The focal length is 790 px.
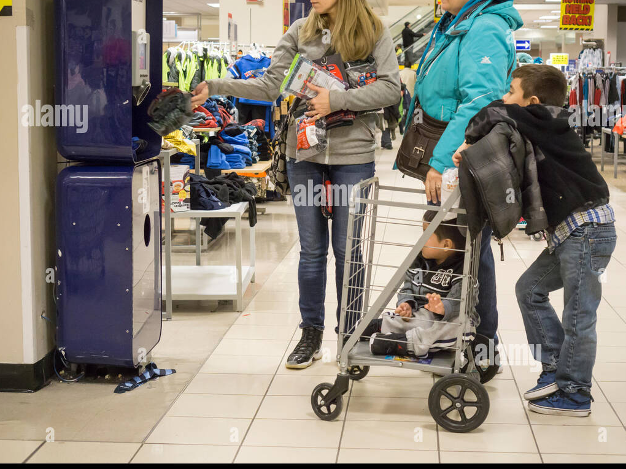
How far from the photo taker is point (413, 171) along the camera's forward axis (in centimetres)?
318

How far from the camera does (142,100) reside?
11.8 ft

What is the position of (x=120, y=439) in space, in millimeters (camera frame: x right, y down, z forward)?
(-690, 735, 2846)

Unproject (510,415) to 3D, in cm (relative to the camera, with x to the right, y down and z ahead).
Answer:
(78, 71, 308)

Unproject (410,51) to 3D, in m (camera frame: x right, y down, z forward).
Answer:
(2.36, -4.43, 19.00)

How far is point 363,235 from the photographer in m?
3.19

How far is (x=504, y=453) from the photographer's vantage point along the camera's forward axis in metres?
2.72

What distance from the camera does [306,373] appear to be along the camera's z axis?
359 centimetres

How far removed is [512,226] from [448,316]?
481 mm

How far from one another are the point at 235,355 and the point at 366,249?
2.83 feet

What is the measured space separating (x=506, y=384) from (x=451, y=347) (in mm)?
601

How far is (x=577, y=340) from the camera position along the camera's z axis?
2.97 m

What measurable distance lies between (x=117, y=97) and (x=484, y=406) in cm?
188

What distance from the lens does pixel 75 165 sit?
340 centimetres

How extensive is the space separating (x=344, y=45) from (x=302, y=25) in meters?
0.25

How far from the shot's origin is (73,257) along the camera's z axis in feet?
10.9

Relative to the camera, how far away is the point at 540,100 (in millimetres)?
2960

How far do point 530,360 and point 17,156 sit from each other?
2.48 metres

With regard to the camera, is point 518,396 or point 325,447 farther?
point 518,396

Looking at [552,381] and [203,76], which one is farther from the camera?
[203,76]
